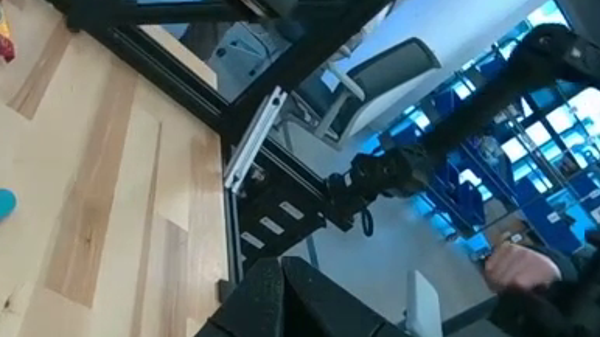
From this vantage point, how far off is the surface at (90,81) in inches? 20.6 in
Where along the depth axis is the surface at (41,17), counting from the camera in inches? 20.7 in
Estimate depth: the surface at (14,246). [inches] 12.5 in
